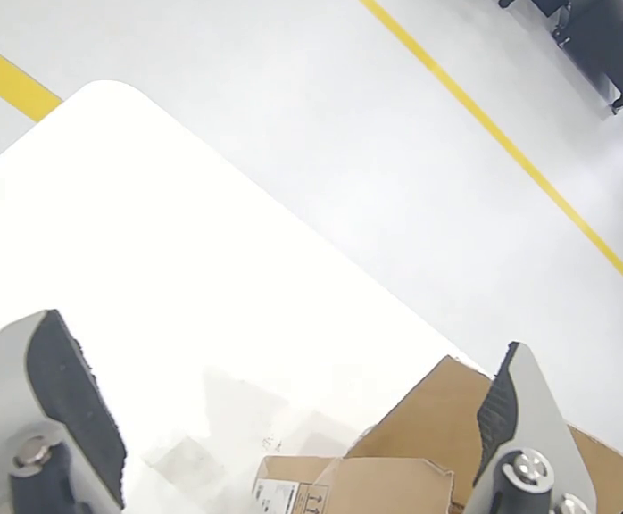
* **camera depth of the surface at 558,237:** 222.6 cm
* **extra camera distance the surface at 228,381 compared to the box at 360,511:** 19.9 cm
* **the surface at 170,268 or the surface at 337,280 in front:** The surface at 170,268
